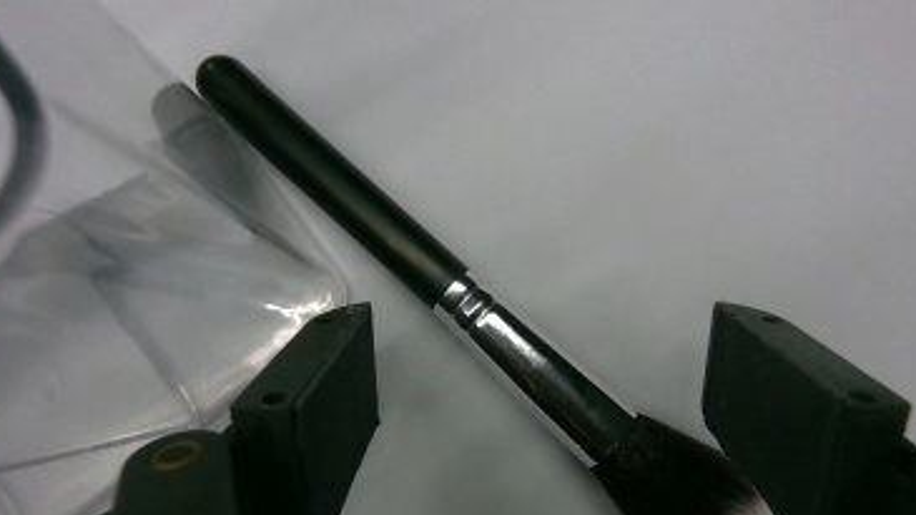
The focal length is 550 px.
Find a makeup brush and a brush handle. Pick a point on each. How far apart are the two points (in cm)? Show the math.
Makeup brush: pixel (673, 483), depth ≈ 10.7 cm
Brush handle: pixel (591, 420), depth ≈ 11.1 cm
Gap across the image ≈ 2.0 cm
Depth gap = 11.1 - 10.7 = 0.4 cm
Total distance = √(gap across the image² + depth gap²) = √(2.0² + 0.4²) = 2.0 cm
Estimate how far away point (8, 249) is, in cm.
12.3
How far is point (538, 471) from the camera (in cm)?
12.1
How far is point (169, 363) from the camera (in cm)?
12.1
